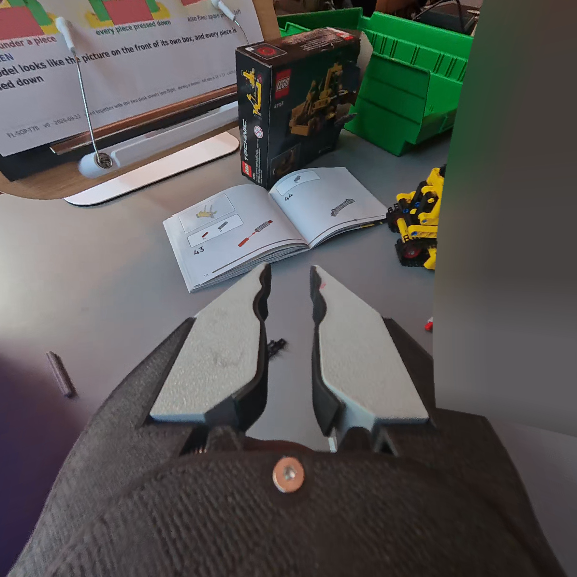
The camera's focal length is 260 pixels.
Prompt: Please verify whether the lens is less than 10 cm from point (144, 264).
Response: Nope.

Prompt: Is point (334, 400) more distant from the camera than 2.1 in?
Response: Yep.

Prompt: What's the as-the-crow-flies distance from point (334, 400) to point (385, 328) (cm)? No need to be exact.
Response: Roughly 3 cm.

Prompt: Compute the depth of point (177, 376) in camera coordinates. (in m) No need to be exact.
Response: Roughly 0.07 m.

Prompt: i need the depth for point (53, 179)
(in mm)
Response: Roughly 205 mm.

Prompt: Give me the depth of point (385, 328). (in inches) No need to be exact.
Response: Roughly 4 in.

